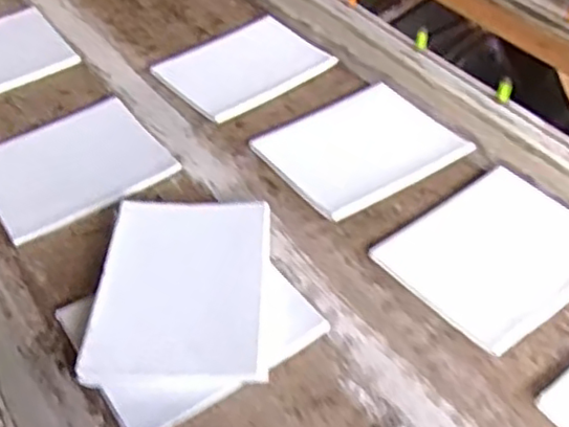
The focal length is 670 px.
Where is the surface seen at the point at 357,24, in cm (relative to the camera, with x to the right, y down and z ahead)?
(13.7, -35.5, 128.0)

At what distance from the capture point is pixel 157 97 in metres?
1.143

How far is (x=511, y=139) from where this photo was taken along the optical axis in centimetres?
106.4

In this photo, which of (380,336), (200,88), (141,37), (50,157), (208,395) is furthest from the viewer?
(141,37)

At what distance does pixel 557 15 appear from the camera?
4.567 ft

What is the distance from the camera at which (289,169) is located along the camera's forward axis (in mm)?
1025

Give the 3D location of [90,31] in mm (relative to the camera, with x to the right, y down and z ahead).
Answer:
(-371, -347, 1279)

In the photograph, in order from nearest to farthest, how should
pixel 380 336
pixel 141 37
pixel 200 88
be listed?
pixel 380 336 → pixel 200 88 → pixel 141 37

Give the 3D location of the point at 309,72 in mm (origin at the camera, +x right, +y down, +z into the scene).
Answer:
(42, -243, 1169)

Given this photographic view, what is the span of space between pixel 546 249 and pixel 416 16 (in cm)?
122.9

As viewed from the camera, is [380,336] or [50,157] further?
[50,157]

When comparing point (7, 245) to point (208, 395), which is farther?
point (7, 245)

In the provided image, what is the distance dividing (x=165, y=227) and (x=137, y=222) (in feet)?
0.128

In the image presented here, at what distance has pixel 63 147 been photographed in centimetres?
103.3

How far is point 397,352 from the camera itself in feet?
2.674

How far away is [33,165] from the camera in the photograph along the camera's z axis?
1010mm

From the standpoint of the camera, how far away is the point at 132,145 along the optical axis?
1033 millimetres

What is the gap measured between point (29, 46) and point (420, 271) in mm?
821

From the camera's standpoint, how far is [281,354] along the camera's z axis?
31.24 inches

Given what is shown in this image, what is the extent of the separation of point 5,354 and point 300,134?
542mm

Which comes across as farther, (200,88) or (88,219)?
(200,88)

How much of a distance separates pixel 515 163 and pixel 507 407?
0.439 meters

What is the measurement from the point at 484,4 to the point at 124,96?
84.7cm
